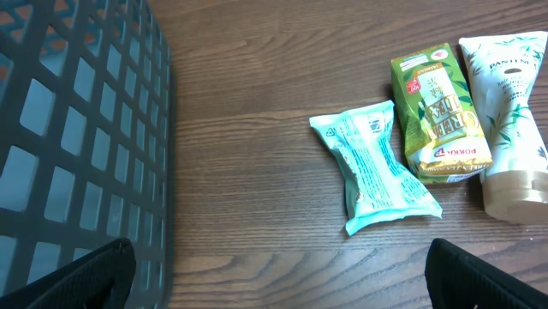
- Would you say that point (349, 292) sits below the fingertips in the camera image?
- Yes.
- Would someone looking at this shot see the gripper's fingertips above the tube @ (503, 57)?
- No.
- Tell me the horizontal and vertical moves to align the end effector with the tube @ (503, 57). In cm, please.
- Right: 22.6 centimeters, up: 4.0 centimeters.
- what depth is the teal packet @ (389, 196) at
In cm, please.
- 23.9 centimeters.
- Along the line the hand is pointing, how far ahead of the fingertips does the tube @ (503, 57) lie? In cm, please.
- 21.7 centimeters.
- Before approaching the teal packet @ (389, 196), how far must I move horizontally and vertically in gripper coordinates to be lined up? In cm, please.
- Right: 9.9 centimeters, down: 6.5 centimeters.
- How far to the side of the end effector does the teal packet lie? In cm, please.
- Right: 9.9 centimeters.
